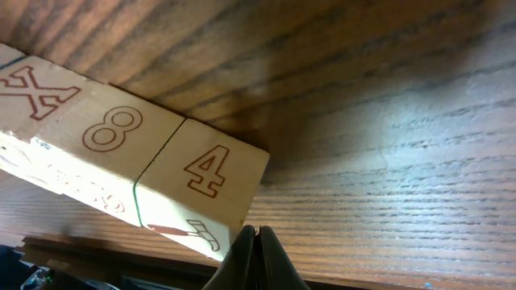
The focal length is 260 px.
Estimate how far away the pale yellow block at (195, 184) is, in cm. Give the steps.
Actual size ≈ 3.2 cm
Edge pixels: (150, 164), (248, 209)
Size in the image = √((248 - 150)² + (209 - 164)²) = 108 px
Distance from the camera = focal length × actual size / size in the image = 260 × 3.2 / 108 = 7.7 cm
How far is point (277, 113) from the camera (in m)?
0.08
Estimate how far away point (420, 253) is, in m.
0.10
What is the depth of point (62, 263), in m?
0.28
